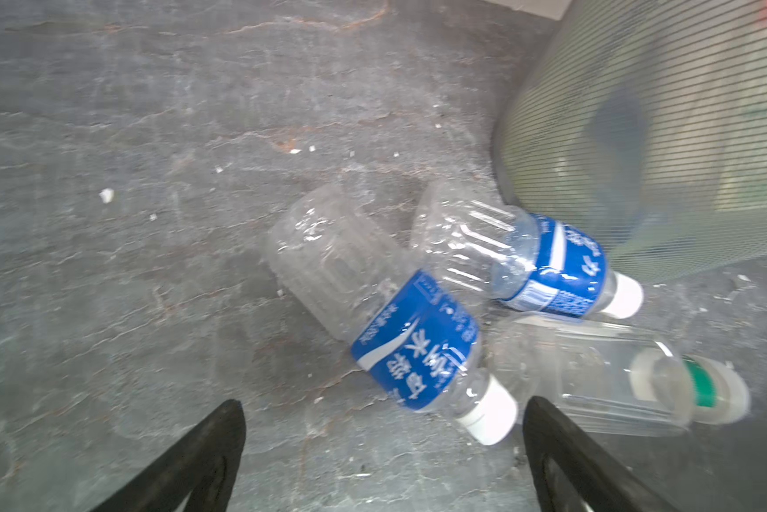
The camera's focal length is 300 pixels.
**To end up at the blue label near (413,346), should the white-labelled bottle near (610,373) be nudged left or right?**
Left.

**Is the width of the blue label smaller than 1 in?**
No.

